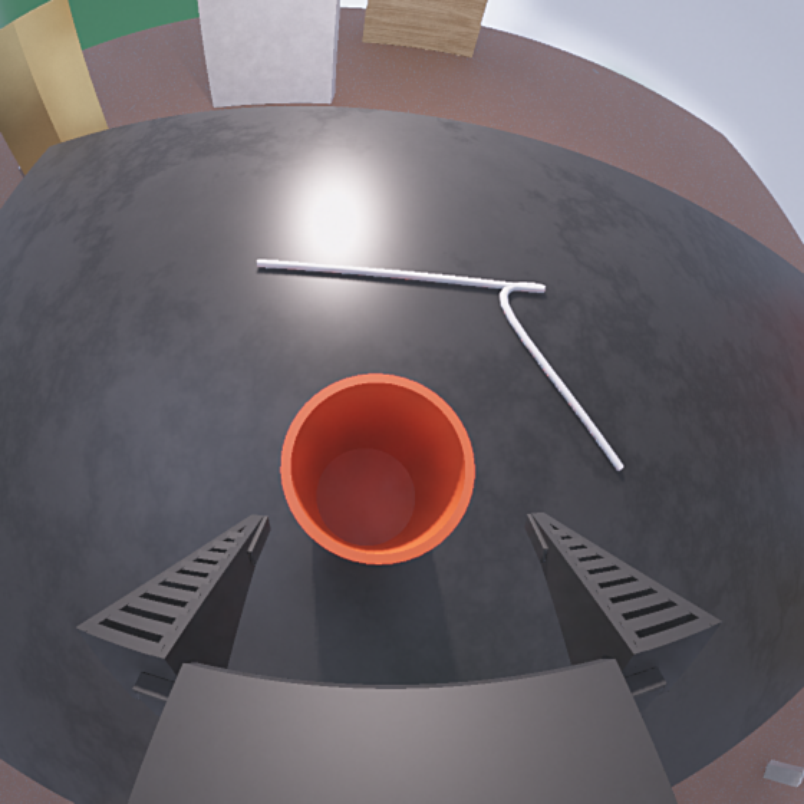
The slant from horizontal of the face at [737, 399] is 0°.
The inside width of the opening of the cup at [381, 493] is 7.5 centimetres.
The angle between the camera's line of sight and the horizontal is 68°.
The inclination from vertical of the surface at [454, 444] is 1°.
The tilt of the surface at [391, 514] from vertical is 90°.
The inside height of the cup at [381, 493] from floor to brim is 12.0 centimetres.
